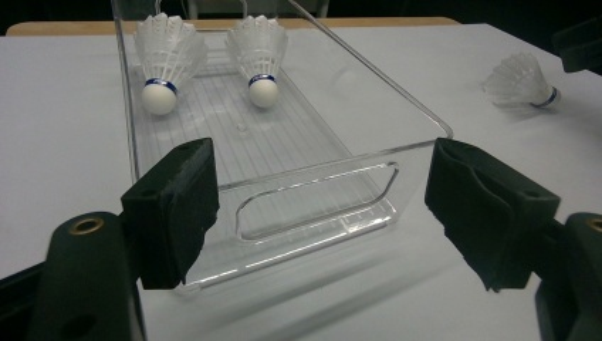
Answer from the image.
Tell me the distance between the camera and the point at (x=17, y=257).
The camera's distance to the point at (x=17, y=257) comes out to 15.9 cm.
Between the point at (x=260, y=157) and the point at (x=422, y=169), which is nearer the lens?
Comparing how far the point at (x=422, y=169) and the point at (x=260, y=157) are from the camera, the nearer is the point at (x=422, y=169).
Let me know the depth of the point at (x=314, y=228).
The camera sees the point at (x=314, y=228) at a depth of 20.1 cm.
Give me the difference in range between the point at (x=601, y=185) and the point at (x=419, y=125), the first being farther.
From the camera, the point at (x=601, y=185) is more distant than the point at (x=419, y=125) by 10.2 cm.
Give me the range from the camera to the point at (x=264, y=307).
Relative to the camera, the point at (x=264, y=307) sits at a depth of 16.1 cm.
